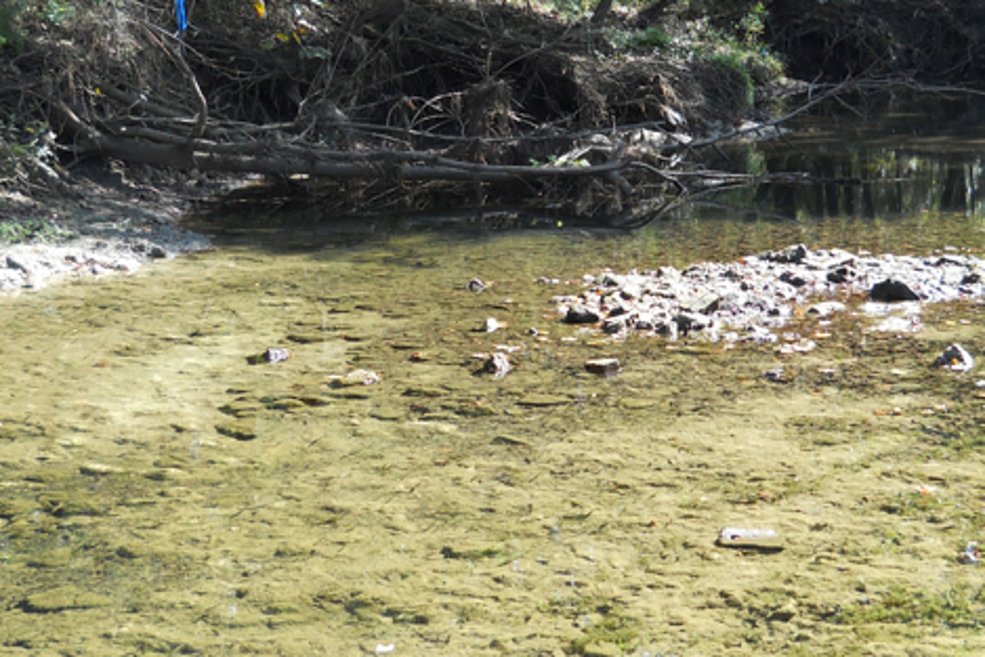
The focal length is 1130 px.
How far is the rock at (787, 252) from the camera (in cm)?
618.8
